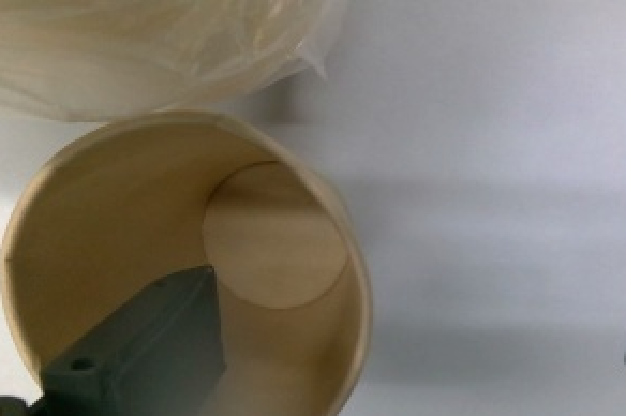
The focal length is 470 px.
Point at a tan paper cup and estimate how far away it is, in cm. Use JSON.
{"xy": [174, 194], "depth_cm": 13.7}
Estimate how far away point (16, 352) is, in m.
0.178
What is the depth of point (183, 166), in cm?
12.6
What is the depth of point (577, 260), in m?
0.167
